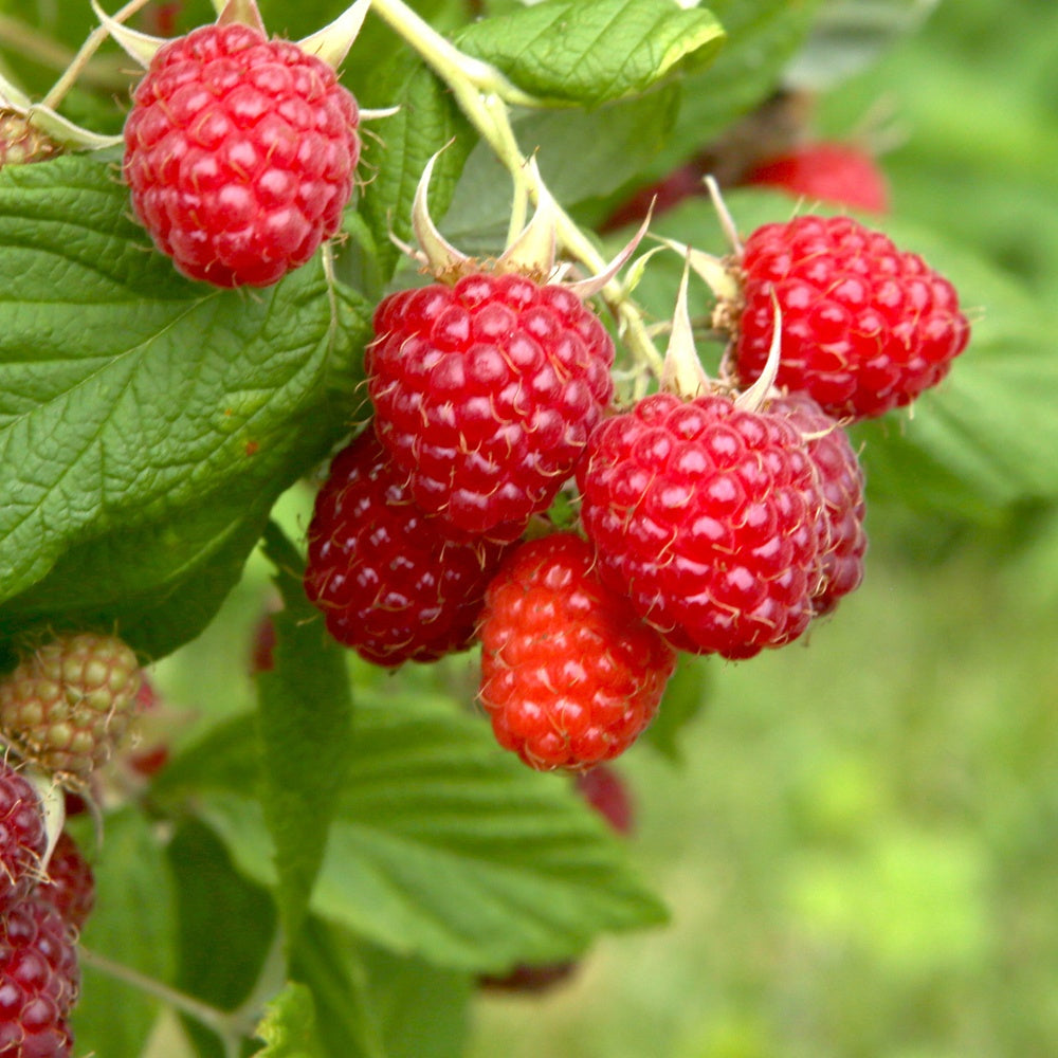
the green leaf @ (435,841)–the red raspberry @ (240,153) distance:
122 millimeters
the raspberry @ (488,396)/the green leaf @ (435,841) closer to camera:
the raspberry
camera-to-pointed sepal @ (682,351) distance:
164 millimeters
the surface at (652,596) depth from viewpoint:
158 millimeters
